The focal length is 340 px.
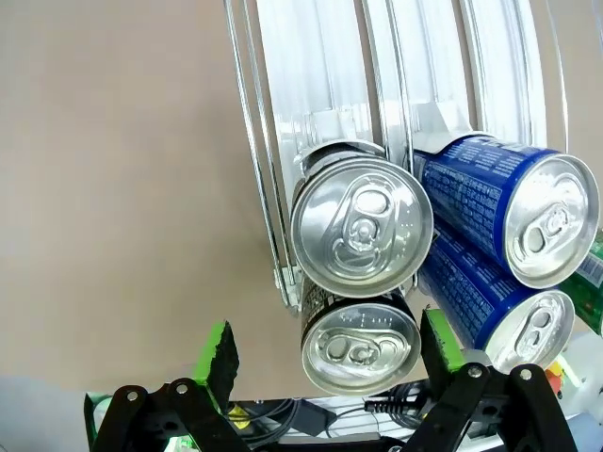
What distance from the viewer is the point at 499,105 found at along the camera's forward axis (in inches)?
8.36

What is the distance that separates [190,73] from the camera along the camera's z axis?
21.3 cm

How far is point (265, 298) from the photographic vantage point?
0.272m

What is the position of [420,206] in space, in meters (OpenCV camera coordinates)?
(0.043, -0.008, 0.117)

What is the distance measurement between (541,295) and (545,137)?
181 millimetres

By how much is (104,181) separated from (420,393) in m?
0.516

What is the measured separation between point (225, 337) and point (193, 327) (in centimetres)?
16.8

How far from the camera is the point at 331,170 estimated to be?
0.379 feet

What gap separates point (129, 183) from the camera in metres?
0.240

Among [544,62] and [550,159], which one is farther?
[544,62]

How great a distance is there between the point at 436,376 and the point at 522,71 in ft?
0.761

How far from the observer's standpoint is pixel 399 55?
8.04 inches

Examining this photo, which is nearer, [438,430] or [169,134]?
[438,430]

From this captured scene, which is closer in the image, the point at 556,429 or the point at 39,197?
the point at 556,429

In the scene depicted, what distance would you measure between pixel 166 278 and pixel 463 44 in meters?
0.293

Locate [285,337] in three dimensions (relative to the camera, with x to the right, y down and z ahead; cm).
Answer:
(-1.3, 9.2, 28.5)

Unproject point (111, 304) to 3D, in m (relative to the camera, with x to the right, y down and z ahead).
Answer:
(-0.174, 0.068, 0.276)

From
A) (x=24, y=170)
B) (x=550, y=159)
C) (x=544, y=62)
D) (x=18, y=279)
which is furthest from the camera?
(x=18, y=279)

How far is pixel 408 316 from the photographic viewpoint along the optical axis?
0.433 ft

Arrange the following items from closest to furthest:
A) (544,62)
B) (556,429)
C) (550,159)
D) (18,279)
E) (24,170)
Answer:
(556,429)
(550,159)
(544,62)
(24,170)
(18,279)

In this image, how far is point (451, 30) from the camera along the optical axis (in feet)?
0.645

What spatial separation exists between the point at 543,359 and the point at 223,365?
0.140 m

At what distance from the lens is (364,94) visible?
0.701 feet
